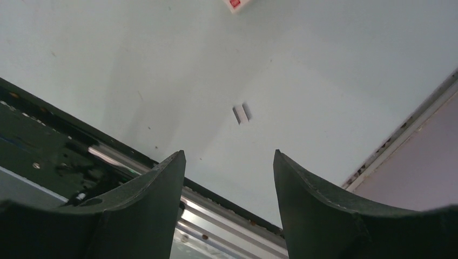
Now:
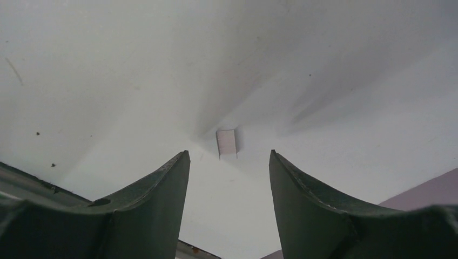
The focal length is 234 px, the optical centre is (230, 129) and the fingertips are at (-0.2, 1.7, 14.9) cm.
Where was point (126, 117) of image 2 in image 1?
[187, 110]
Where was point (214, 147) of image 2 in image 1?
[234, 119]
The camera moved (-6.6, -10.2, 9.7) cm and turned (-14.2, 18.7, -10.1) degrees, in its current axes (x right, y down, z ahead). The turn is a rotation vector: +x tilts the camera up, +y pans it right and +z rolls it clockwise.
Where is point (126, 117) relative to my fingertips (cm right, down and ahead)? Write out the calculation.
Same point in image 1: (187, 110)
Lens distortion: small
With the camera's turn undone = (187, 110) rotated by (14.2, -18.7, 10.1) degrees = (105, 26)
Parallax in y = 26 - 117 = -91 px
Pixels from centre = 26 - 129 = -103 px
Depth = (focal length * move down - pixels from centre * move ahead) / parallax = (234 * (-10.2) - (-103) * 9.7) / (-91) = (-2386.8 - (-999.1)) / (-91) = -1387.7 / (-91) = 15.2 cm
Right of the camera = (x - centre x) * depth / focal length = (126 - 230) * 15.2 / 234 = -6.8 cm
Down from the camera = (y - centre y) * depth / focal length = (117 - 129) * 15.2 / 234 = -0.8 cm
Offset = (right, down, depth) - fingertips = (-6.8, -0.8, 15.2) - (-0.2, 1.7, 14.9) = (-6.6, -2.5, 0.3) cm
Is that point where the fingertips would close? no
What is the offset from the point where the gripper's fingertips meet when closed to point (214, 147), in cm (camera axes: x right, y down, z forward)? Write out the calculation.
Same point in image 1: (234, 119)
Lens distortion: small
With the camera's turn undone = (234, 119) rotated by (14.2, -18.7, 10.1) degrees = (161, 51)
Parallax in y = 51 - 147 = -96 px
Pixels from centre = 51 - 129 = -78 px
Depth = (focal length * move down - pixels from centre * move ahead) / parallax = (234 * (-10.2) - (-78) * 9.7) / (-96) = (-2386.8 - (-756.6)) / (-96) = -1630.2 / (-96) = 17.0 cm
Right of the camera = (x - centre x) * depth / focal length = (214 - 230) * 17.0 / 234 = -1.2 cm
Down from the camera = (y - centre y) * depth / focal length = (147 - 129) * 17.0 / 234 = 1.3 cm
Offset = (right, down, depth) - fingertips = (-1.2, 1.3, 17.0) - (-0.2, 1.7, 14.9) = (-1.0, -0.4, 2.1) cm
Is that point where the fingertips would close? no
